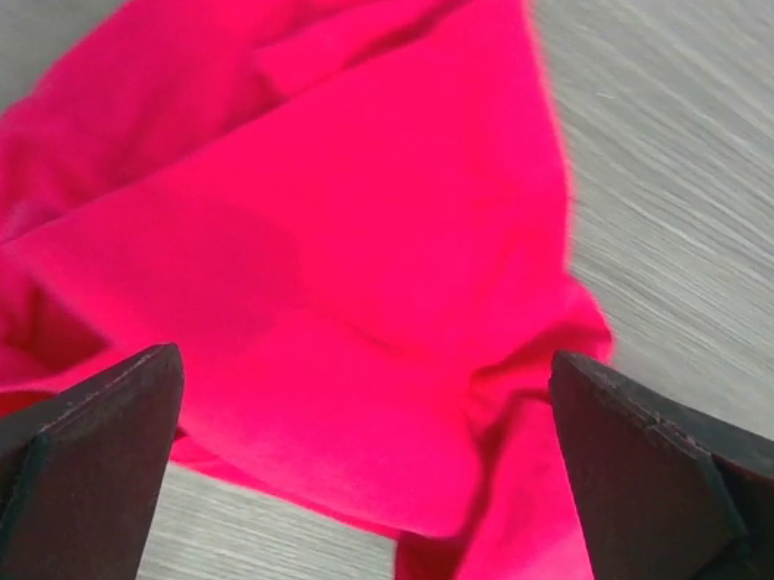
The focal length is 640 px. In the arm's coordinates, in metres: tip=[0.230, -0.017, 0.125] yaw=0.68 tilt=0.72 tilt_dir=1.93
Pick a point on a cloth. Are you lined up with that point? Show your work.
Cloth: pixel (268, 195)
Where the gripper would land, going straight down: (305, 296)
Offset right in the image ≈ -0.011 m
Offset up in the image ≈ 0.034 m
Image right, in the arm's axes = (cos(yaw), sin(yaw)) = (cos(0.68), sin(0.68)) = (0.778, 0.629)
Image up, in the arm's axes = (-sin(yaw), cos(yaw)) = (-0.629, 0.778)
Move = offset right · image right + offset up · image up = -0.011 · (0.778, 0.629) + 0.034 · (-0.629, 0.778) = (-0.030, 0.020) m
Target = tip + move = (0.230, -0.017) + (-0.030, 0.020) = (0.200, 0.003) m
Distance to move = √((-0.030)² + 0.020²) = 0.036 m
Lined up (within 0.02 m)? 0.036 ≥ 0.02, so no
